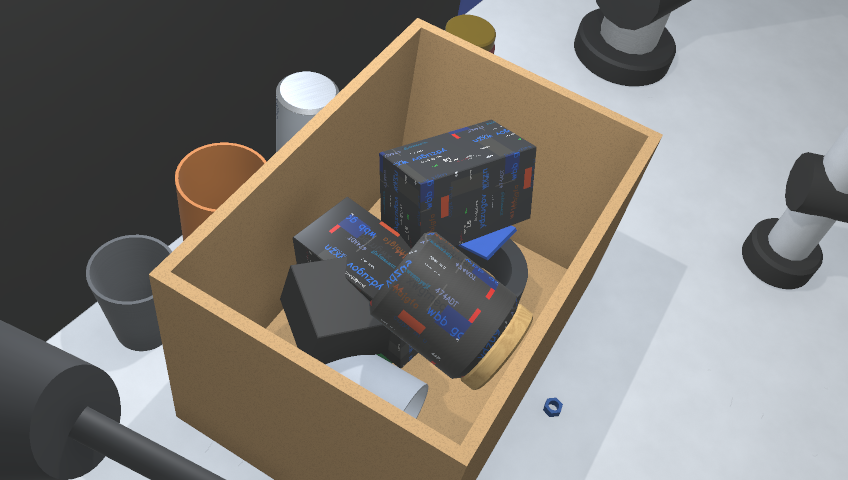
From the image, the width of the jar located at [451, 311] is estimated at 105 millimetres.
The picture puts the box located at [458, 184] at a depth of 705 millimetres.
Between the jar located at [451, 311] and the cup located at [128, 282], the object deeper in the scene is the cup.
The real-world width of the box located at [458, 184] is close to 96 millimetres.
